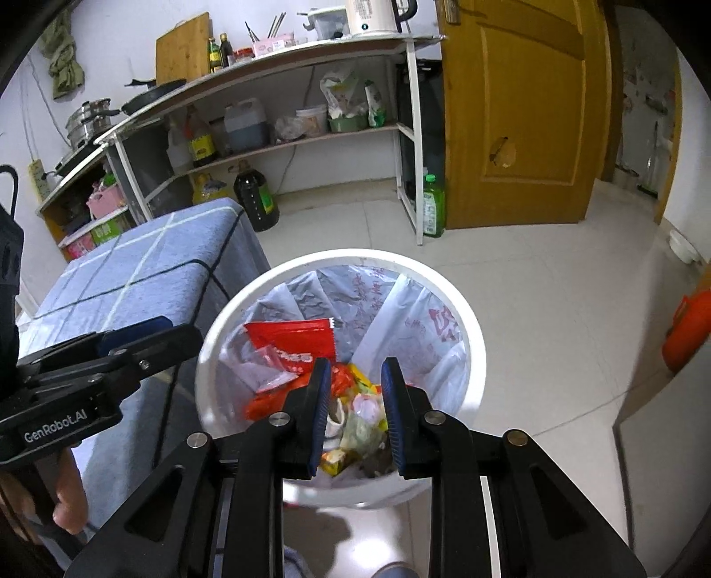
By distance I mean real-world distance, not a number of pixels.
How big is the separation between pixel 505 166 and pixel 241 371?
1.05 m

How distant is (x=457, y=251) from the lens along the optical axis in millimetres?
915

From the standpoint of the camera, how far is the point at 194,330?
126 mm

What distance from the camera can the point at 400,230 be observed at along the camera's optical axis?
1051mm

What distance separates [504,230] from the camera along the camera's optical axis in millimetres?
978

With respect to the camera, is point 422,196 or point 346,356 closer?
point 346,356

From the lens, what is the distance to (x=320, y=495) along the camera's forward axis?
13.3 cm

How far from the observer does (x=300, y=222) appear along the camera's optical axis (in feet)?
3.95

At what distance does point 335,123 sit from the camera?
0.89m

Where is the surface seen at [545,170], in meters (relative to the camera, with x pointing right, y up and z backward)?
(0.775, 0.518, -0.815)

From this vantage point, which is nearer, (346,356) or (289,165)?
(346,356)

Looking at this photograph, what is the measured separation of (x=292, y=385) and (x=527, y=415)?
21.06 inches

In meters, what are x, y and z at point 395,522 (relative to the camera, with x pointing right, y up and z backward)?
(0.078, -0.421, -0.383)

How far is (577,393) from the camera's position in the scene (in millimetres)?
481

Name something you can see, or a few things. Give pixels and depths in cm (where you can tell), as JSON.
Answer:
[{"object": "green bottle", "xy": [433, 205], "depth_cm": 88.3}, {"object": "blue checked cloth", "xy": [147, 267], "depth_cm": 31.3}, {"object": "red snack wrapper", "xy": [293, 338], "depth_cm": 25.5}, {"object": "white round bin", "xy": [356, 258], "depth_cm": 28.6}, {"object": "clear plastic cup", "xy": [260, 369]}]

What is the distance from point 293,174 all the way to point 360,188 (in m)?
0.33

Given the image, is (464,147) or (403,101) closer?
(464,147)

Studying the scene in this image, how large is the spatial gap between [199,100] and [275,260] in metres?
0.81
